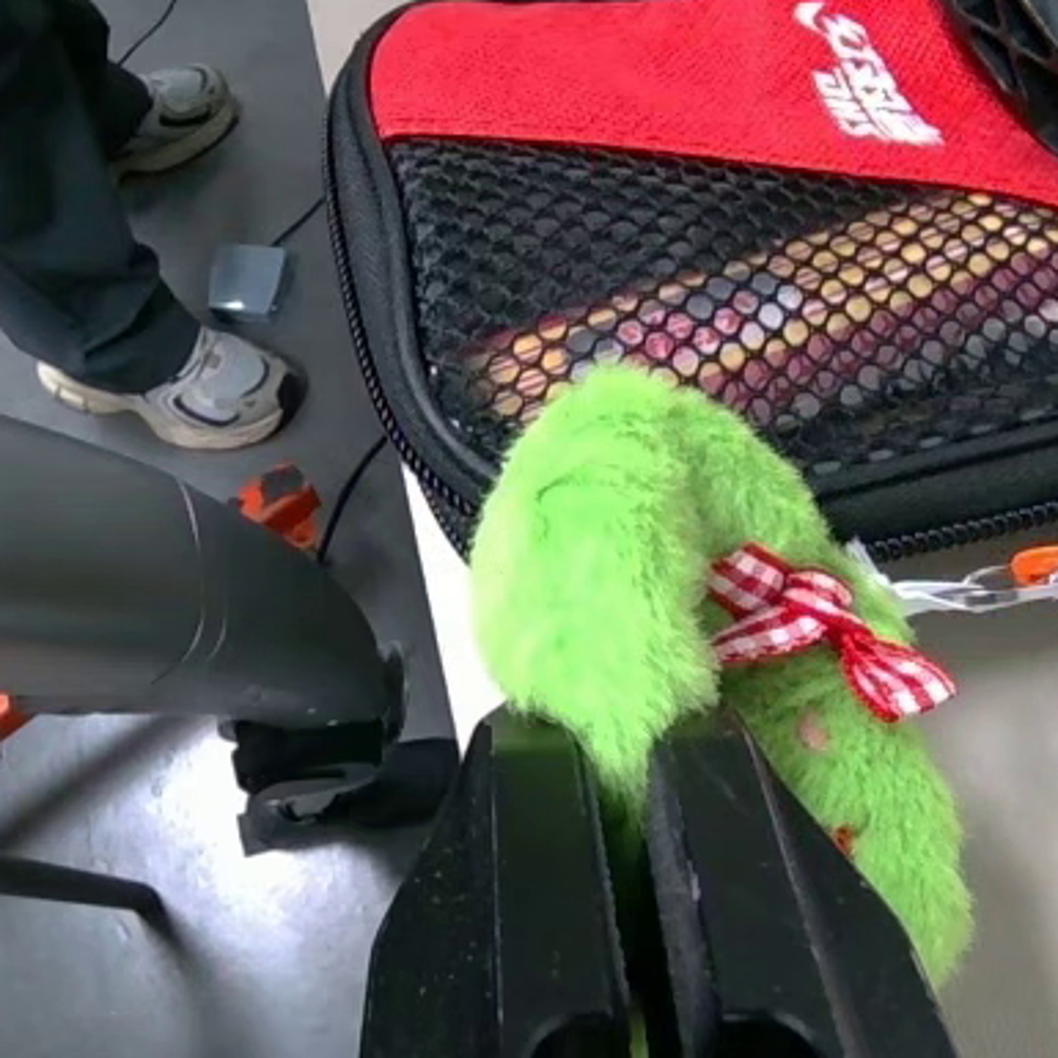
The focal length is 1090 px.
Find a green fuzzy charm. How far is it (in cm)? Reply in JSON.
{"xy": [616, 507], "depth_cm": 8.9}
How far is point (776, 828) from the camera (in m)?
0.072
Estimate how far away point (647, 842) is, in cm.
7.8
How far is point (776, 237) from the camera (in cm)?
16.7
